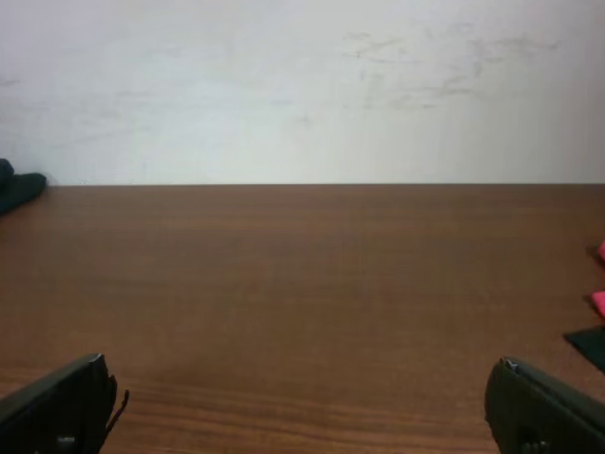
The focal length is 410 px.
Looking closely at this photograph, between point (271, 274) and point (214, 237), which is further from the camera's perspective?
point (214, 237)

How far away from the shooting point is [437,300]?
1.253ft

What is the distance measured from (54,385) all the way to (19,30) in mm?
703

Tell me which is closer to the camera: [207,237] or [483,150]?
[207,237]

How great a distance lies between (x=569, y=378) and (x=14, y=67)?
31.11 inches

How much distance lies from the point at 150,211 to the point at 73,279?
167 millimetres

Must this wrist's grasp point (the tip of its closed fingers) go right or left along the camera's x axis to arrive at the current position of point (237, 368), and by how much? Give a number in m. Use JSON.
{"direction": "left", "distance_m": 0.050}

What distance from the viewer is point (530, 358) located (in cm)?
31.6

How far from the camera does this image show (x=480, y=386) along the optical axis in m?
0.296

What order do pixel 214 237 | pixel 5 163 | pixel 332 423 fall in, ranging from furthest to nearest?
1. pixel 5 163
2. pixel 214 237
3. pixel 332 423

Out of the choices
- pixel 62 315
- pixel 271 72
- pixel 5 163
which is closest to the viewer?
pixel 62 315

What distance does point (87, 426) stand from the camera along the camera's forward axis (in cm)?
8.5

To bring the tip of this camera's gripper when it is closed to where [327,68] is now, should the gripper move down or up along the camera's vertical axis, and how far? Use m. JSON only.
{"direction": "up", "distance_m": 0.251}

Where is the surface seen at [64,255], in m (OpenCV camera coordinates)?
(-0.289, 0.034, 0.492)

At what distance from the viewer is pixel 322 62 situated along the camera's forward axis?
1.821 ft

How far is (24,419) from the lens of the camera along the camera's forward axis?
0.214 ft

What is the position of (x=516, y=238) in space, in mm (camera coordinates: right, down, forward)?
(245, 14, 468)

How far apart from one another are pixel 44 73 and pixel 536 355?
0.725 metres

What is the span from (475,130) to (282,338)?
413 millimetres

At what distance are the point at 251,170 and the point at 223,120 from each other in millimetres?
87

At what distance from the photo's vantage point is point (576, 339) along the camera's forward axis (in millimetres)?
329

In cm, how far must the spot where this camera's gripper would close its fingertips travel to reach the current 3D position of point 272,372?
23.6

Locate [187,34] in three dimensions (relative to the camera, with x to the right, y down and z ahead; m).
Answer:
(-0.159, -0.266, 0.560)

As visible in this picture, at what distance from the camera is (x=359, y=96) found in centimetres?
57.0

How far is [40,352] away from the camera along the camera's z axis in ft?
1.143

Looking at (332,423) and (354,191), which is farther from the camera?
(354,191)

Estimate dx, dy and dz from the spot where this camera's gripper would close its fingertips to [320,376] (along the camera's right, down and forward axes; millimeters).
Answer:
(15, 79, 216)
